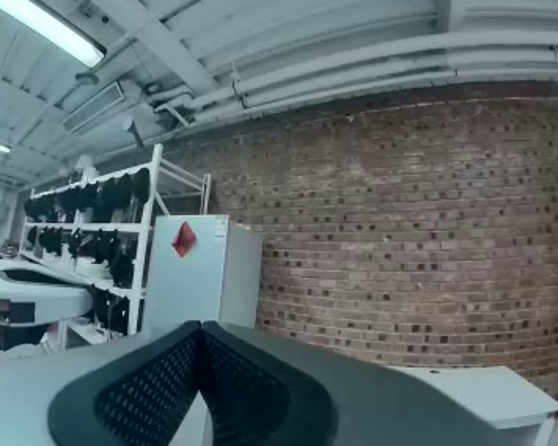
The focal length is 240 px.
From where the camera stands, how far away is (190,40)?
57.62 inches

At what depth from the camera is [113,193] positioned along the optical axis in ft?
4.561

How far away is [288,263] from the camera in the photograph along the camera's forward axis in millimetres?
1644

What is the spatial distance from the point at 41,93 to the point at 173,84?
5.649ft

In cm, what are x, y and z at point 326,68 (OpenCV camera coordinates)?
(34.4, -95.6, 137.4)

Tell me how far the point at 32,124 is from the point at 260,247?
12.151 ft

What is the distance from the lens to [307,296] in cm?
156.3

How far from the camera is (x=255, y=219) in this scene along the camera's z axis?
178.6cm

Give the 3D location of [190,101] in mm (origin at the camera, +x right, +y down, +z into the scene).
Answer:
(-668, -997, 1683)

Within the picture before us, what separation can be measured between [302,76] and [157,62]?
125.3 centimetres

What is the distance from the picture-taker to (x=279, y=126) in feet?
6.152

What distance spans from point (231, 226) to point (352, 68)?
1299mm

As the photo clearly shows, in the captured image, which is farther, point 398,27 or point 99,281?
point 398,27

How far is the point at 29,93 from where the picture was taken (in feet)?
4.947

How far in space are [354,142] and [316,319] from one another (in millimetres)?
1203

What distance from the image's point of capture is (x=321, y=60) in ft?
4.422

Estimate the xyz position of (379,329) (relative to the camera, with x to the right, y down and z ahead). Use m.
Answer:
(0.617, 0.620, 1.391)

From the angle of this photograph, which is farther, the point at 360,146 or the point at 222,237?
the point at 360,146

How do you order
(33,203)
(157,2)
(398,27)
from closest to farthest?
(157,2) < (398,27) < (33,203)

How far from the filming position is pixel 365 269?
4.880 ft

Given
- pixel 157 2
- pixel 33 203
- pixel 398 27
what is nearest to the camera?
pixel 157 2

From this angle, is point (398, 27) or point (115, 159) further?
point (115, 159)

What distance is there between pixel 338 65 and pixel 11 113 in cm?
402.6
